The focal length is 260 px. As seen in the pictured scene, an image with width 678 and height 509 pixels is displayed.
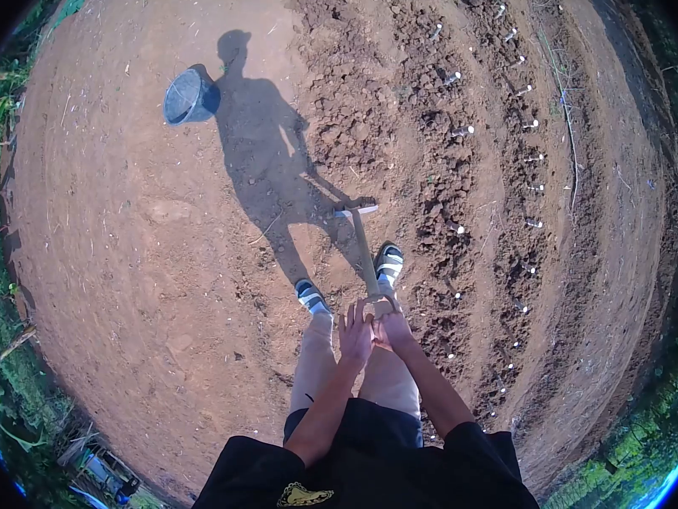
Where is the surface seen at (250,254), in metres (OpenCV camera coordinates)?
(-0.456, -0.003, 1.295)

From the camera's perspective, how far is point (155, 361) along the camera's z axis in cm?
167.1

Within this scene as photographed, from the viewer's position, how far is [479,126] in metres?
1.002

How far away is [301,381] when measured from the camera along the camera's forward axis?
25.47 inches

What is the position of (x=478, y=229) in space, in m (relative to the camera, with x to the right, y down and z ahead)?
(0.691, -0.124, 1.152)

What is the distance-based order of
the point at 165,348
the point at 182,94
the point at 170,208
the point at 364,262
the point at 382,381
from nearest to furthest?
the point at 382,381, the point at 364,262, the point at 182,94, the point at 170,208, the point at 165,348

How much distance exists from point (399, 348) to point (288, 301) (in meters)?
0.870

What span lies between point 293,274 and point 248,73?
1.054 meters

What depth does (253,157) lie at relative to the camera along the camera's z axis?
1117mm

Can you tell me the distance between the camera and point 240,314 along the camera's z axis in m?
1.559

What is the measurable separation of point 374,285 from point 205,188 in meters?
1.183

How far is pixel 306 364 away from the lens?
2.347 ft

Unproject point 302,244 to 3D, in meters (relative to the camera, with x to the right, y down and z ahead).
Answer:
(-0.178, -0.047, 1.250)

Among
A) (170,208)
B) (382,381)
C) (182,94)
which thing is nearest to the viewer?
(382,381)

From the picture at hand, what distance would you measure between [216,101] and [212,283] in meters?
1.115

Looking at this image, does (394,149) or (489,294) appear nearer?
(394,149)

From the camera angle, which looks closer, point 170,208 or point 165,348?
point 170,208

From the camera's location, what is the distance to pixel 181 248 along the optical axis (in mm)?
1422

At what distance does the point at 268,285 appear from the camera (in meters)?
1.284

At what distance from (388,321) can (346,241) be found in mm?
655

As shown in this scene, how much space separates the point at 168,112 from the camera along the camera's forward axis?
1064mm

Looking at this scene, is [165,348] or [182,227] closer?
[182,227]

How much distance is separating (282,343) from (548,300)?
5.782ft
